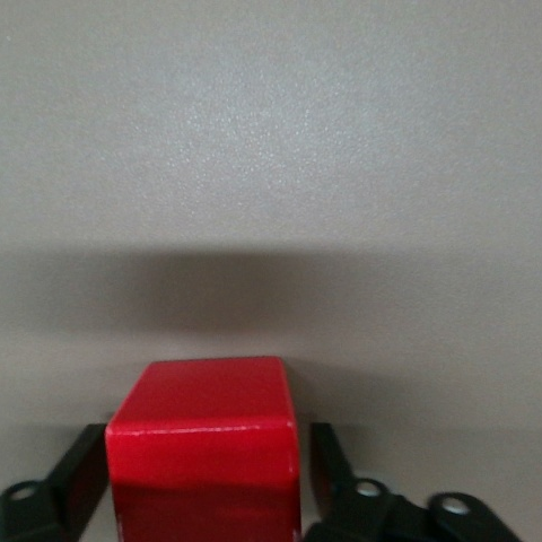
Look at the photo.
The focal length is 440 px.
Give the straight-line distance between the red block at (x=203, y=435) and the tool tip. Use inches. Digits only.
2.3

